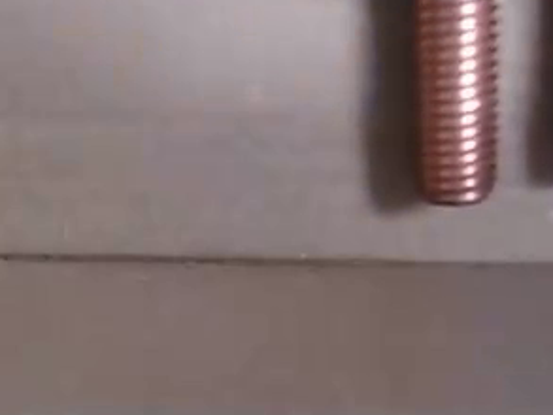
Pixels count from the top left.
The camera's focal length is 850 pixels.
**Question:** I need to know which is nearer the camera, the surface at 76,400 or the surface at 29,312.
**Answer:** the surface at 76,400

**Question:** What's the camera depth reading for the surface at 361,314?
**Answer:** 106 mm

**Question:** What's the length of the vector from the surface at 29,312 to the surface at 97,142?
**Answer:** 27 mm

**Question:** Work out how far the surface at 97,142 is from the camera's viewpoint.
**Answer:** 115 mm

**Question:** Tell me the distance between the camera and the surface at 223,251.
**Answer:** 120 mm

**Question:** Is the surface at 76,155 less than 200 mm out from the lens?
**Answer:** yes

